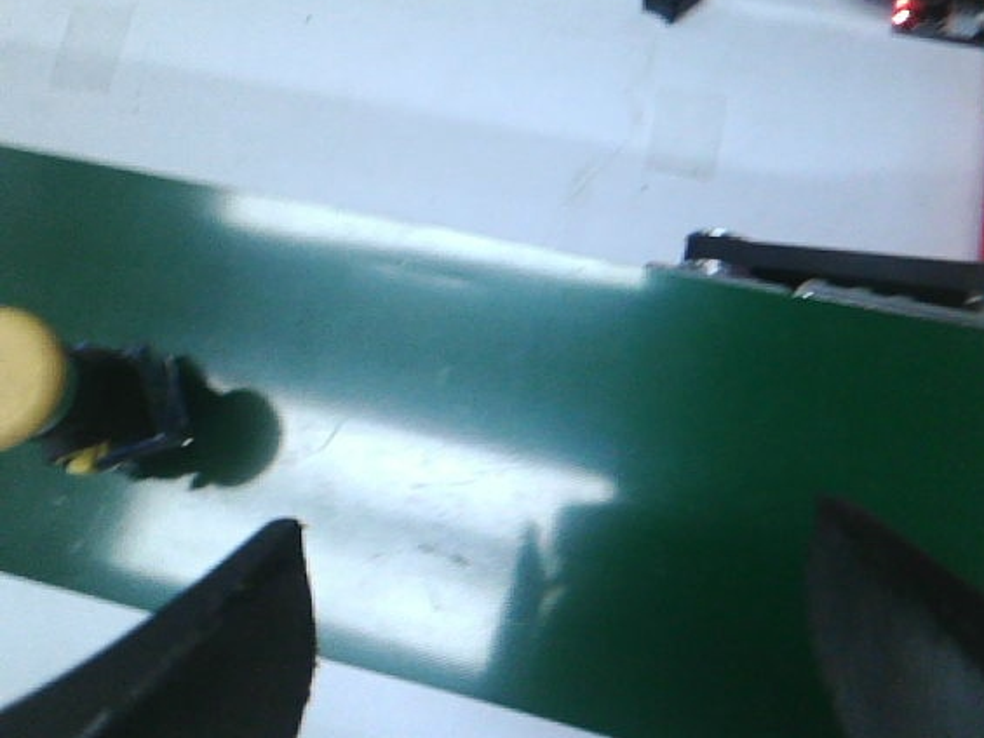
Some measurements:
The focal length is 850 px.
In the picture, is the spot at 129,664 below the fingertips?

yes

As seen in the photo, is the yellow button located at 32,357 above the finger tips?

yes

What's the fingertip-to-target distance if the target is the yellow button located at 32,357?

18cm

